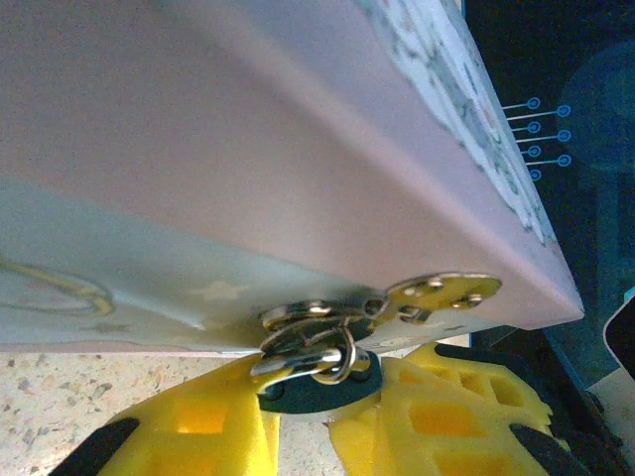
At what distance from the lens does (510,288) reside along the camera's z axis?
0.075m

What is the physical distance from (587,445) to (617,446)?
19mm

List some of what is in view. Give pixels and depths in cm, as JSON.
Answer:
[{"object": "silvery shackle", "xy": [334, 355], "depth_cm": 7.2}, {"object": "padlock", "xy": [311, 392], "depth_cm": 7.8}]

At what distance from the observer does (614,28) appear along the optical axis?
538 mm

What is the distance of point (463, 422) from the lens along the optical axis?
69 millimetres

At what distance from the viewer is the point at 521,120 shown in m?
0.603

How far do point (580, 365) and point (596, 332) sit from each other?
55mm

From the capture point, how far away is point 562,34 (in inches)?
22.43

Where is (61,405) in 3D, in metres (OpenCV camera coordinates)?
(-0.075, 0.049, 0.111)

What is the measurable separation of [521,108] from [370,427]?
64.0cm

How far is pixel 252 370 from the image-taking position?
7.3 cm

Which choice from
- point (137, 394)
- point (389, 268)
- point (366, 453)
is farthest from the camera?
point (137, 394)

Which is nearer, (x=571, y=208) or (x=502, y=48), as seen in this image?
(x=571, y=208)

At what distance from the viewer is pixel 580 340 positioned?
570 mm

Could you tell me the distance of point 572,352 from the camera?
1.891 feet

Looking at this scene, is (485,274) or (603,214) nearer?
(485,274)

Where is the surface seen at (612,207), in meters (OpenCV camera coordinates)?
(0.422, -0.042, 0.545)

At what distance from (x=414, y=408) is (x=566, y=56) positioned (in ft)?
2.239
